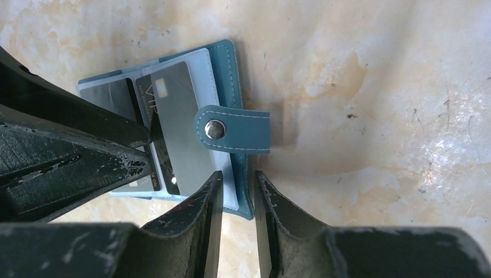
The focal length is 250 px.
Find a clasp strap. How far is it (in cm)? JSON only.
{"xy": [231, 128], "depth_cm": 12.7}
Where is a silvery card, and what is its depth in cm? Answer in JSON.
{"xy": [182, 116], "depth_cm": 15.5}
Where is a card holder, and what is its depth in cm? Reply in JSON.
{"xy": [224, 72], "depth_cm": 13.7}
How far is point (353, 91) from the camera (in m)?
0.117
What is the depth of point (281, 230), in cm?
6.5
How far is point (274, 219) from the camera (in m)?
0.078
